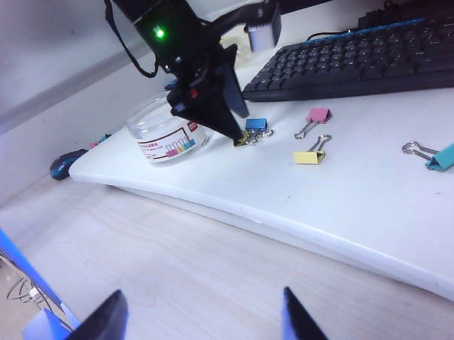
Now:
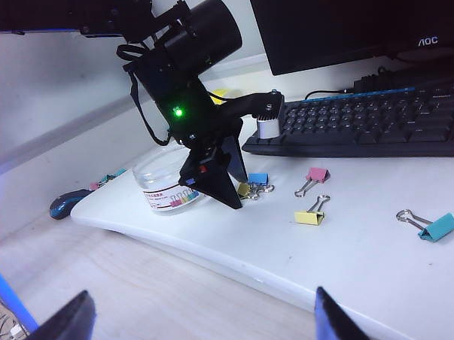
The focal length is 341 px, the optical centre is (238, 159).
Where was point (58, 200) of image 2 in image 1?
[57, 161]
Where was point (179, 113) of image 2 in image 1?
moved
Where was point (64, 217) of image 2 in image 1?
[65, 177]
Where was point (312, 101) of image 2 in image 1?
[313, 42]
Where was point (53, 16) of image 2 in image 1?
moved
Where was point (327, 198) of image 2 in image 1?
[329, 137]
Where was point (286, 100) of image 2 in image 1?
[286, 47]
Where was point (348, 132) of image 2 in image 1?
[351, 69]
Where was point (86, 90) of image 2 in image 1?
[78, 47]
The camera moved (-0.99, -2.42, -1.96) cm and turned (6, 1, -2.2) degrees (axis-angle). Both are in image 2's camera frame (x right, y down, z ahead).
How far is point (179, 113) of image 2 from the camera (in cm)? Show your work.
In image 1: it moved, so can't triangulate
Estimated depth ≈ 35.6 cm
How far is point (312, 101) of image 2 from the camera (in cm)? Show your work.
In image 1: (313, 42)
Lens distortion: small
With the camera's turn undone = (313, 42) rotated by (-6, -1, 2.2) degrees = (308, 84)
Parallax in y = 84 - 101 = -17 px
Pixels from centre = 84 - 159 = -75 px
Depth = (focal length * move down - pixels from centre * move ahead) / parallax = (341 * (-2.42) - (-75) * (-1.96)) / (-17) = (-825.22 - 147) / (-17) = -972.22 / (-17) = 57.2 cm
